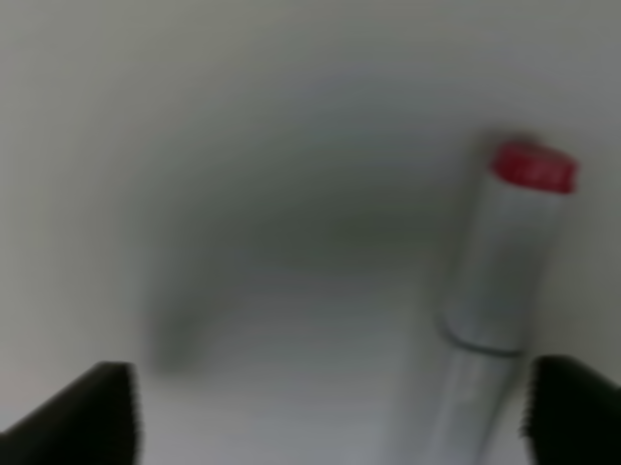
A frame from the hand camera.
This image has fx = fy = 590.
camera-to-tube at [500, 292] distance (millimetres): 104
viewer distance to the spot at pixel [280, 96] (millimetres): 103
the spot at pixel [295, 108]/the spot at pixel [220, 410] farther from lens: spot at pixel [220, 410]
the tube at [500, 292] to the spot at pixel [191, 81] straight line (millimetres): 65
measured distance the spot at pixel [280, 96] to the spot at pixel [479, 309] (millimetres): 52
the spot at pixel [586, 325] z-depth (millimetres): 119
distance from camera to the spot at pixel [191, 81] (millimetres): 103
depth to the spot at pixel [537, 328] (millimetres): 119
